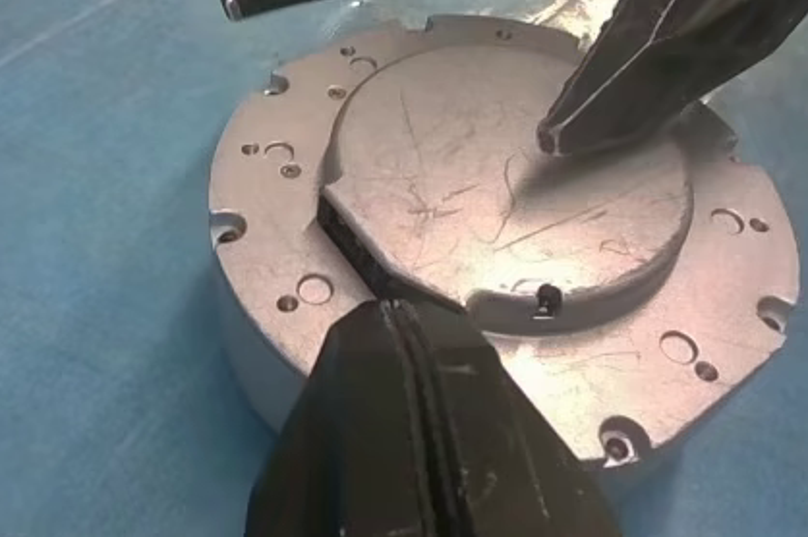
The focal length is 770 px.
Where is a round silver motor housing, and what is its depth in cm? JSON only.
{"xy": [629, 279], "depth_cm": 10.7}
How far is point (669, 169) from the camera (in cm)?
12.1
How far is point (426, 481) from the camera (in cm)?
6.4
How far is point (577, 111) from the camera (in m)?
0.114
